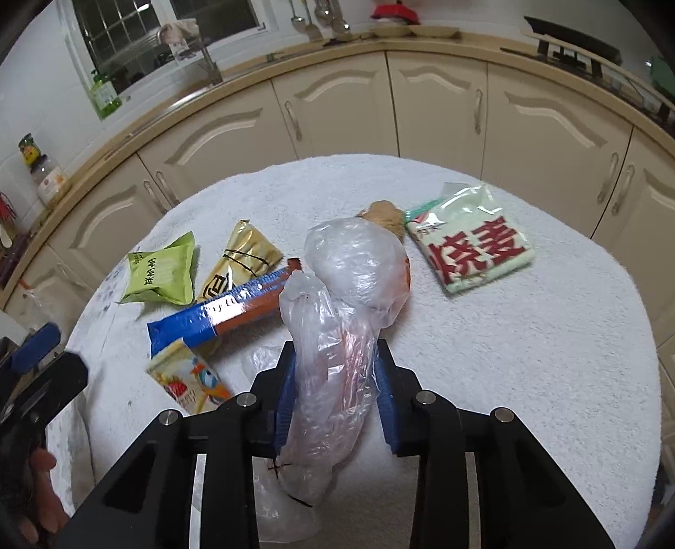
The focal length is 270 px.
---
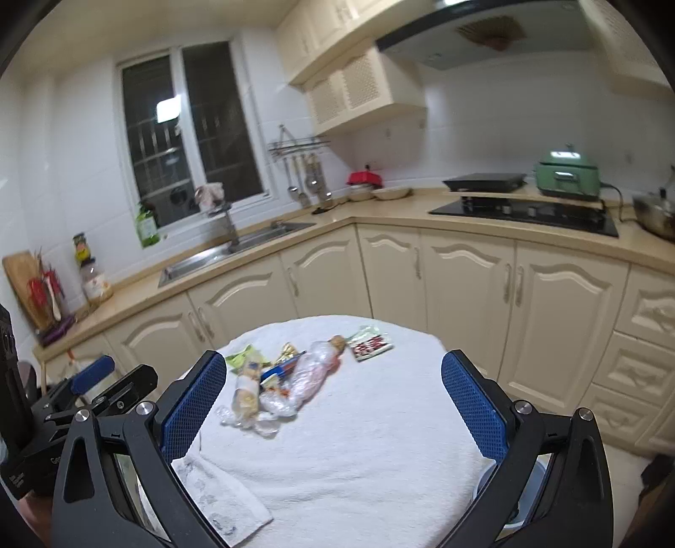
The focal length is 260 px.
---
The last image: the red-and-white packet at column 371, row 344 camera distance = 0.455 m.
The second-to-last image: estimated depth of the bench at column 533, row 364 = 0.103 m.
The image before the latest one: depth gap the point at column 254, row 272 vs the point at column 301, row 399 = 0.064 m.
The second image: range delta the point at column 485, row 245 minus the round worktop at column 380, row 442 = 0.480 m.
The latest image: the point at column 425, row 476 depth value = 0.214 m.
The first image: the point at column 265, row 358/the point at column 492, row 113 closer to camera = The point at column 265, row 358.
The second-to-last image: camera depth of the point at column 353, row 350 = 0.105 m.
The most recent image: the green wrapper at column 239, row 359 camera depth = 0.471 m.
